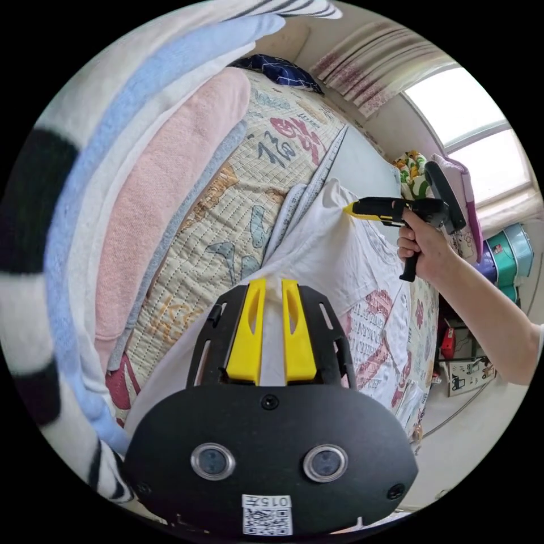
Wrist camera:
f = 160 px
<question>Is pixel (189,231) nearer than 130 millimeters to the camera or not?
(A) No (B) Yes</question>
<answer>A</answer>
<question>How far away from the viewer does pixel (358,169) sit?
(A) 1456 millimeters (B) 2534 millimeters (C) 481 millimeters (D) 836 millimeters</question>
<answer>C</answer>
<question>I want the one farther from the camera, pixel (371,272) or pixel (340,263).
(A) pixel (371,272) (B) pixel (340,263)</question>
<answer>A</answer>
<question>What is the depth value of pixel (289,164)?
(A) 1262 millimeters (B) 327 millimeters (C) 2477 millimeters (D) 643 millimeters</question>
<answer>B</answer>
<question>Based on this photo, what's the distance between pixel (259,155) and pixel (395,230)?
(A) 1787 millimeters (B) 578 millimeters (C) 1017 millimeters</question>
<answer>B</answer>
<question>What's the depth of pixel (395,230) in this frame?
(A) 1133 millimeters (B) 520 millimeters (C) 109 millimeters (D) 238 millimeters</question>
<answer>B</answer>
